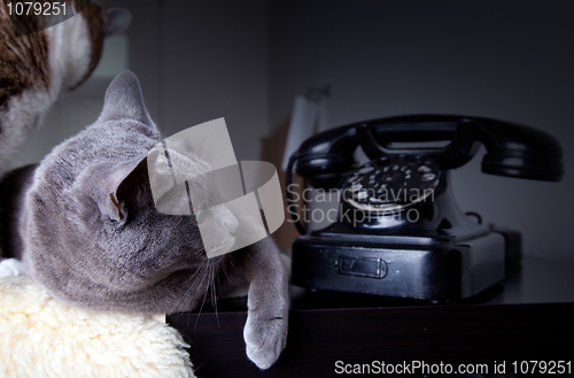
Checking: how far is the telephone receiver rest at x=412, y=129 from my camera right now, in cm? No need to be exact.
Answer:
48 cm
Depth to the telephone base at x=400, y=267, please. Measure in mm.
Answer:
364 mm
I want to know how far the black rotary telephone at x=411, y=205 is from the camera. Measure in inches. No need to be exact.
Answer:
16 in
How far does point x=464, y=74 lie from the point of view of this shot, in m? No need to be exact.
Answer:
0.62 m
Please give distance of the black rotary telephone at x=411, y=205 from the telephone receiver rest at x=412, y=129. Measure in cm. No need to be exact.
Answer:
11 cm
